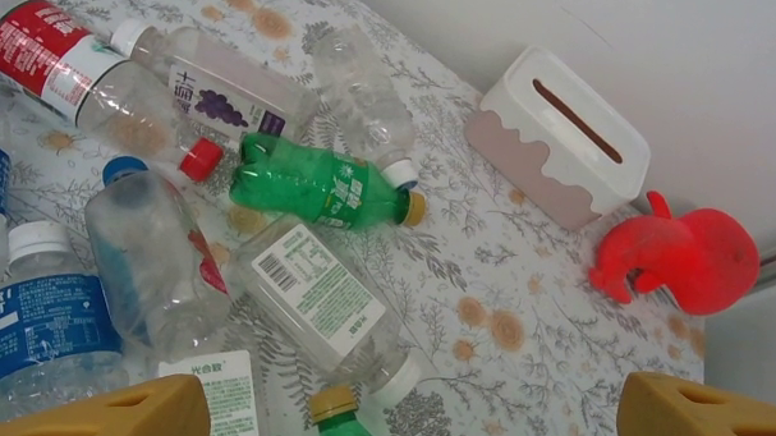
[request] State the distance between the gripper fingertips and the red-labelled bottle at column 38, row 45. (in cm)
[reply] about 36.5 centimetres
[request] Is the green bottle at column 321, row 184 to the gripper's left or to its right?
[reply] left
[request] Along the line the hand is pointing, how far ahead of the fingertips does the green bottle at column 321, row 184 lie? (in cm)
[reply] about 28.8 centimetres
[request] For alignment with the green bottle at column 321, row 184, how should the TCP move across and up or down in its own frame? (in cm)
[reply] 6.9 centimetres to the left, then 7.7 centimetres down
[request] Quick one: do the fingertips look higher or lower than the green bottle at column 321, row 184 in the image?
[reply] lower
